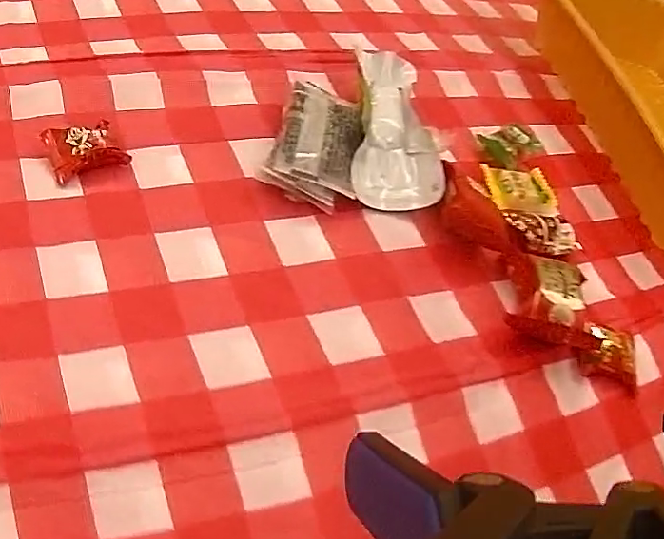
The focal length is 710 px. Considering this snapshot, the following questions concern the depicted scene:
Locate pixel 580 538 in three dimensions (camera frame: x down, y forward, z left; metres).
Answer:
(0.037, 0.092, -0.037)

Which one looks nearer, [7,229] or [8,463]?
[8,463]

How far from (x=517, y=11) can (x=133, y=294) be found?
46.7cm

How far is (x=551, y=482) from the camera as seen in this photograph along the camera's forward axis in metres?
0.307

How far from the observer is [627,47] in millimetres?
596

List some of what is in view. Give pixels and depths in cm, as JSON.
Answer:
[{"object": "silver pouch", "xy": [394, 144], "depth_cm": 37.4}, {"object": "tray", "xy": [660, 96], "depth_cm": 59.3}, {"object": "lone candy", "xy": [85, 150], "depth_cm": 32.0}]

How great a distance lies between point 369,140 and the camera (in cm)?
37.2

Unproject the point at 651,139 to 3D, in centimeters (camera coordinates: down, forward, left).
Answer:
(-8.1, 42.3, -21.2)

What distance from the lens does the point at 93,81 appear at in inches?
14.19

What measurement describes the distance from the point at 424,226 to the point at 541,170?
119 mm

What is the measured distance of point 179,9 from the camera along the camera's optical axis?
17.50 inches

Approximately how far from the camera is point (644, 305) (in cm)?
39.7

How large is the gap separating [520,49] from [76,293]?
420mm

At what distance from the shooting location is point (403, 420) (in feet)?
0.985

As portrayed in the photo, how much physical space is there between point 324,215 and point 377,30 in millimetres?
202

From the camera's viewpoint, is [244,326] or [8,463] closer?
[8,463]

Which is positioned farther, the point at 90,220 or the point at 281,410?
the point at 90,220

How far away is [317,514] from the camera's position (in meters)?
0.262
